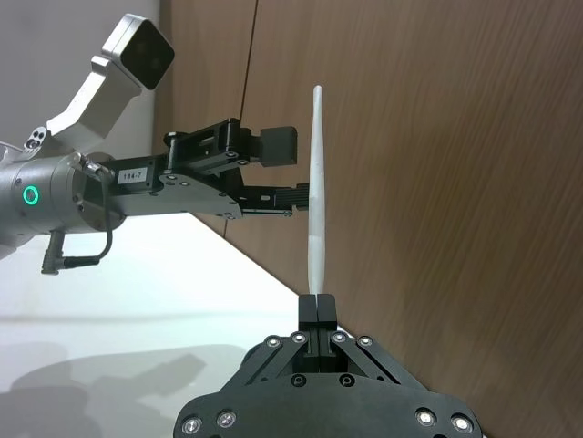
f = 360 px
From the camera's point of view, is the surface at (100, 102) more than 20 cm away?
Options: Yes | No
Yes
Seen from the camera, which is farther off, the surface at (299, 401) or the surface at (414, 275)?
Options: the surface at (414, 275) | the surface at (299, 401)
the surface at (414, 275)
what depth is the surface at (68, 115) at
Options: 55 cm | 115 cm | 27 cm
27 cm
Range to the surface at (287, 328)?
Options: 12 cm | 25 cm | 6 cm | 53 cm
53 cm
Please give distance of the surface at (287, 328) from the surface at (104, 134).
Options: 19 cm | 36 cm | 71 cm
36 cm
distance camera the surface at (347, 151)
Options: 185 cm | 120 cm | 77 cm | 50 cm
50 cm
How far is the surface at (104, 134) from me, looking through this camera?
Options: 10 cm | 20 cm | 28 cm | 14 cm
28 cm
